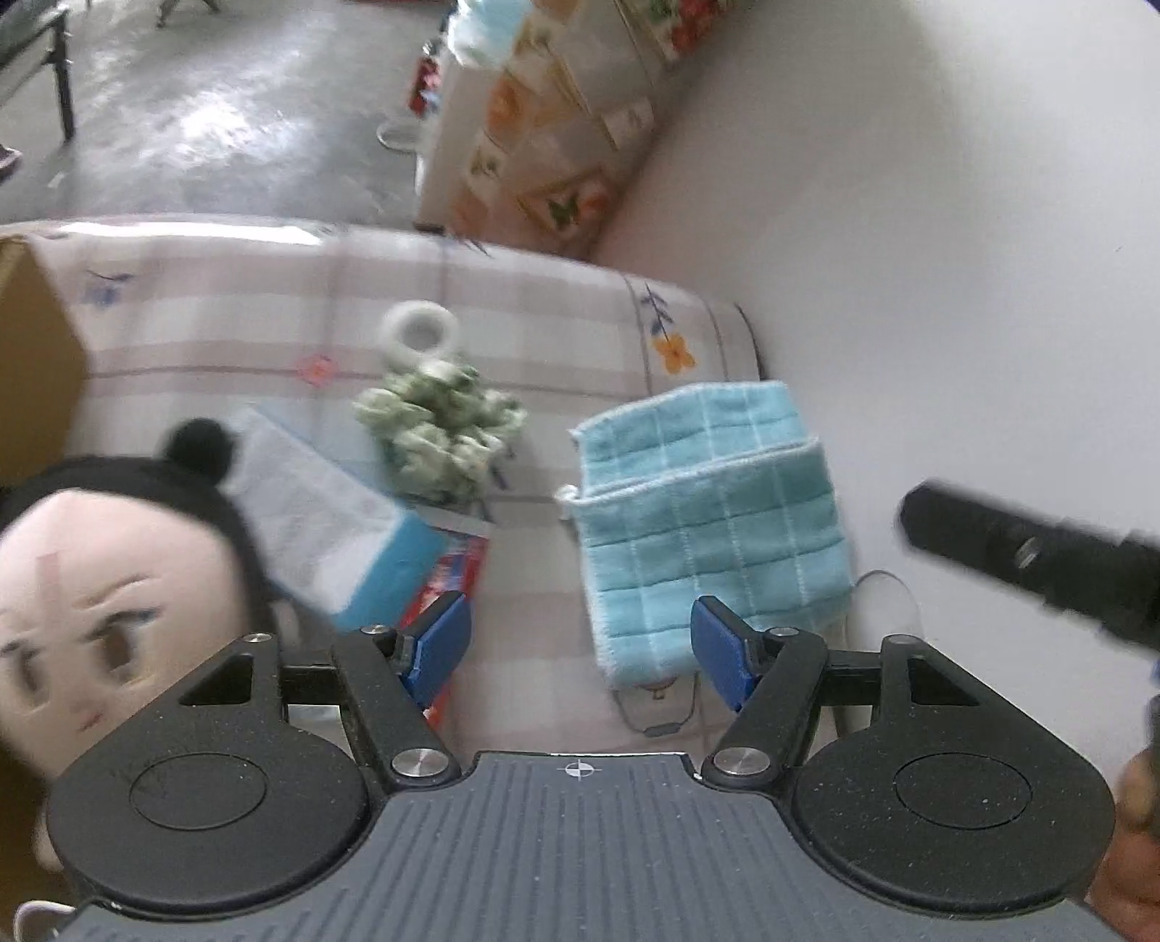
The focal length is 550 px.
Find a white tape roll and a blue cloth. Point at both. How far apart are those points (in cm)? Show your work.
White tape roll: at (417, 332), depth: about 30.3 cm
Blue cloth: at (707, 492), depth: about 27.6 cm
Offset in the image plane: about 18.7 cm
Depth offset = 30.3 - 27.6 = 2.7 cm
Distance = sqrt(offset in the image plane^2 + depth offset^2) = sqrt(18.7^2 + 2.7^2) = 18.9 cm
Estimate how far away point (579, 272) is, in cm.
38.1
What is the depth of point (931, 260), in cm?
27.7
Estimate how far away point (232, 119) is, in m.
0.815
